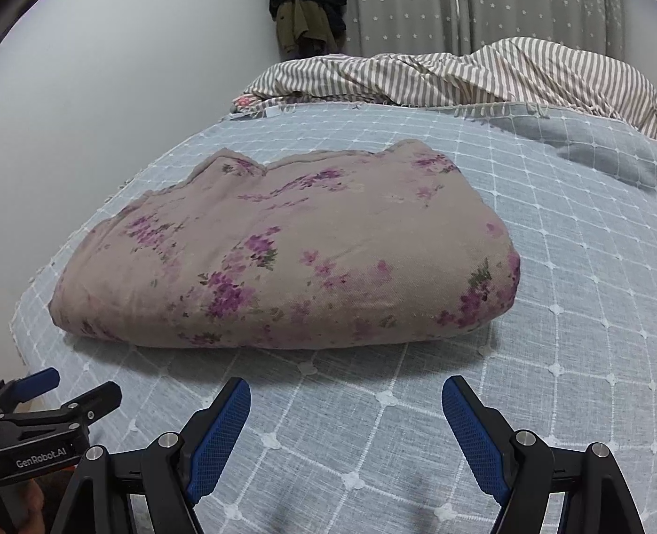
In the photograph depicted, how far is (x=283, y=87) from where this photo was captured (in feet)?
2.962

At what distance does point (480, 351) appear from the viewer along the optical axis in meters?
0.223

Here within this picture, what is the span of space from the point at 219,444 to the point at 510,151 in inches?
27.40

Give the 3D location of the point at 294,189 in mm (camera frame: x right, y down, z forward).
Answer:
(-37, -82, 301)

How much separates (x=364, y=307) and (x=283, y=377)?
106 mm

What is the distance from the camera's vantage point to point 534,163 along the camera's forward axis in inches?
18.61

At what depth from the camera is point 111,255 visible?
27.4 centimetres

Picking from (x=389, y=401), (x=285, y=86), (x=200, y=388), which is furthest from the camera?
(x=285, y=86)

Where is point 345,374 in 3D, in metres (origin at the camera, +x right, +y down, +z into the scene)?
(0.014, 0.089, 0.230)

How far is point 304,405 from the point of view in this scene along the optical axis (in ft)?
0.709

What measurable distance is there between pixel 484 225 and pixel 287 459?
0.238 metres

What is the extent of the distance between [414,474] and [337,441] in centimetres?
6.5

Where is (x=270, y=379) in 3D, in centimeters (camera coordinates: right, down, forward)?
(-5.3, 9.8, 23.8)

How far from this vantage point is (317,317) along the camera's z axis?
0.629ft

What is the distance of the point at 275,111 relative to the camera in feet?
2.974

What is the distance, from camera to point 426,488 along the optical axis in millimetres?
151

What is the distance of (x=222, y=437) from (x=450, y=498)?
172 millimetres

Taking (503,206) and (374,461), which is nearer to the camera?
(374,461)

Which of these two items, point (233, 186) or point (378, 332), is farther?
point (233, 186)

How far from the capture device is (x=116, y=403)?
14.1 centimetres

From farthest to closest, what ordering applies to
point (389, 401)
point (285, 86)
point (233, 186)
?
point (285, 86) > point (233, 186) > point (389, 401)

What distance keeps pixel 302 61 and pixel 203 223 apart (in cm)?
91.4

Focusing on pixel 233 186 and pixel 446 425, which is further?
pixel 233 186
